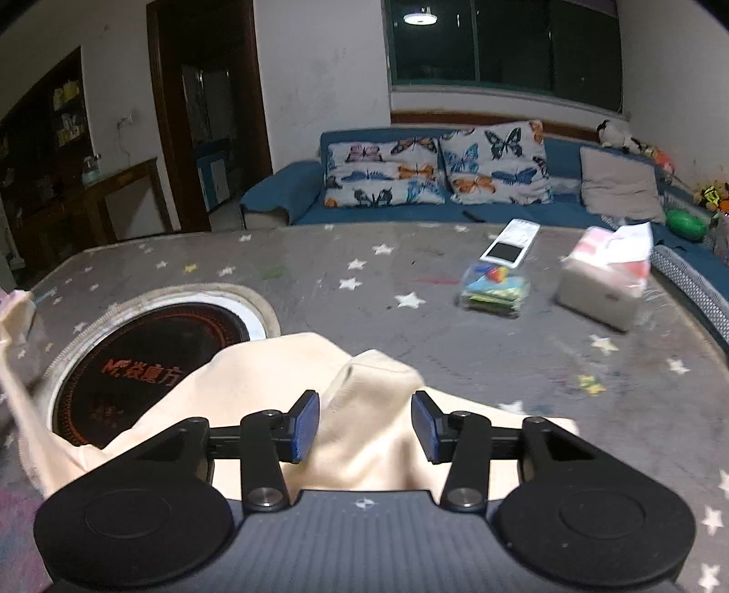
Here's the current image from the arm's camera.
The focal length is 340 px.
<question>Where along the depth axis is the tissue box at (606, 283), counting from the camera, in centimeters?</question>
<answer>25.6 centimeters.</answer>
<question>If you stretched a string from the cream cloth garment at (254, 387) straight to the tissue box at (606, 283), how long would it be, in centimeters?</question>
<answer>31.5 centimeters.</answer>
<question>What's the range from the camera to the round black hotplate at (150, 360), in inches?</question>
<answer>11.4 inches.</answer>
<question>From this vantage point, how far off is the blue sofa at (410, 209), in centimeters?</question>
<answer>151.9 centimeters.</answer>
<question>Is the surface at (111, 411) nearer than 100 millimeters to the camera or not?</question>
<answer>Nope.</answer>
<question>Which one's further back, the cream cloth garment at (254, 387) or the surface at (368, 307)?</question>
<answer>The surface at (368, 307).</answer>
